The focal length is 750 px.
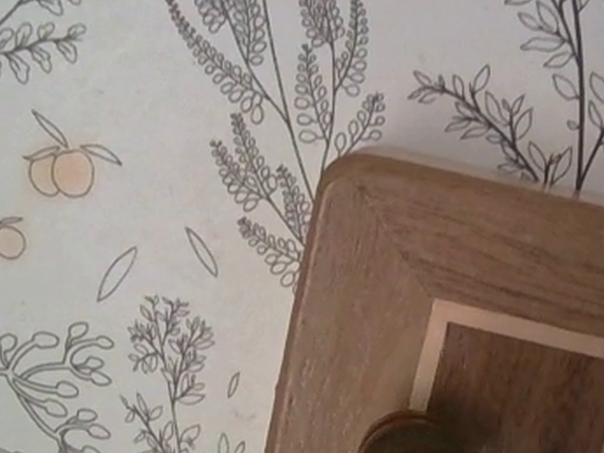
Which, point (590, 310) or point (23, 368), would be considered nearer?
point (590, 310)

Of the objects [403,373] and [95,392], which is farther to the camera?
[95,392]

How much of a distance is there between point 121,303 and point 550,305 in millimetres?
88

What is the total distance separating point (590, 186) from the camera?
5.31 inches

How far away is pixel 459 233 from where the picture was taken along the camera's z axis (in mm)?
118

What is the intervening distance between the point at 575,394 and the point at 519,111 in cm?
5.3

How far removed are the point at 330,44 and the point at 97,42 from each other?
45mm

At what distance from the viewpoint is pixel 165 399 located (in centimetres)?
16.1

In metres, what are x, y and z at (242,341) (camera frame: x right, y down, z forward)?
(-0.011, 0.024, 0.155)

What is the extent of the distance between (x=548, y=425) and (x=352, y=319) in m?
0.04

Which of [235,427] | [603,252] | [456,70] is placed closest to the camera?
[603,252]

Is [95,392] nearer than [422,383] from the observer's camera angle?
No

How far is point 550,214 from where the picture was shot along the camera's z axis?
11.4 cm

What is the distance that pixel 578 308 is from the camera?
11.5 centimetres

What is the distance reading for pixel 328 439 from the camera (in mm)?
128

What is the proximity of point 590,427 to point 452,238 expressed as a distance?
0.128 ft

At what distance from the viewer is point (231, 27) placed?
14.6 centimetres

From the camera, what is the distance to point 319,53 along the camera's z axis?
14.3cm

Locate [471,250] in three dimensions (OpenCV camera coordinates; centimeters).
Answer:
(2.7, 0.4, 11.8)

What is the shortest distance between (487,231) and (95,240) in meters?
0.08

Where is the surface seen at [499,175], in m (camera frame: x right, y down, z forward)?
(0.037, -0.010, 0.138)

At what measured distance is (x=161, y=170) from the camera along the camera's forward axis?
15.4 centimetres

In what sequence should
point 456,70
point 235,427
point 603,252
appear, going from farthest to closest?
point 235,427 → point 456,70 → point 603,252
